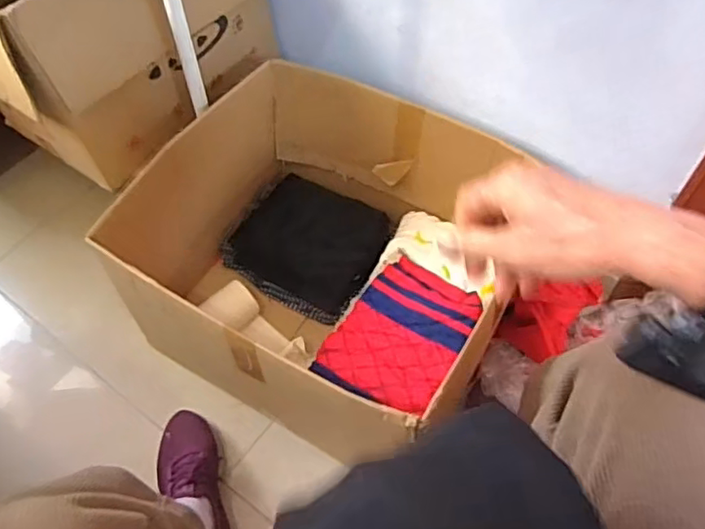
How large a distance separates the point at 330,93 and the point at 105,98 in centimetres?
33.8

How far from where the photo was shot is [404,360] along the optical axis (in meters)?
0.877

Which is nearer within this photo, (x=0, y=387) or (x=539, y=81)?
(x=539, y=81)

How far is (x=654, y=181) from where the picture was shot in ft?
2.511

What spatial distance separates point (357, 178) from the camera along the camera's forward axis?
42.19 inches

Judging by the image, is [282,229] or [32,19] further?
[282,229]

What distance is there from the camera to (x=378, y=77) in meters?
0.969

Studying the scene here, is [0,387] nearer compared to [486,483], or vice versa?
[486,483]

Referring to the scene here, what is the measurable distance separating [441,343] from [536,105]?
0.343 meters

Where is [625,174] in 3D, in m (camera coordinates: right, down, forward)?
(0.344, -0.113, 0.781)

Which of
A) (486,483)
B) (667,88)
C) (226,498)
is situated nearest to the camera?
(486,483)

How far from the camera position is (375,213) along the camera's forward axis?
1.051 m

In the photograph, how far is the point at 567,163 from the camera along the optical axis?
818 mm

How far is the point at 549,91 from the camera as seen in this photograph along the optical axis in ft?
2.539

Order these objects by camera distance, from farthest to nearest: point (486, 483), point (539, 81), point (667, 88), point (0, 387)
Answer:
point (0, 387) > point (539, 81) > point (667, 88) > point (486, 483)

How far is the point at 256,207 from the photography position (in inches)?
42.49

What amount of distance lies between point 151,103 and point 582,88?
1.899 ft

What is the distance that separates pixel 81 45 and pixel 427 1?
443 mm

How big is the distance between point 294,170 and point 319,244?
14.4 centimetres

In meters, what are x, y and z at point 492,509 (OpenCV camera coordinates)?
(0.054, 0.095, 0.240)

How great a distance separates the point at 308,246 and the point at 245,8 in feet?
1.257

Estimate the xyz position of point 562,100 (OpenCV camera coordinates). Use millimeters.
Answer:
(260, -204, 769)

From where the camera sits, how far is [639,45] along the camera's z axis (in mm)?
685
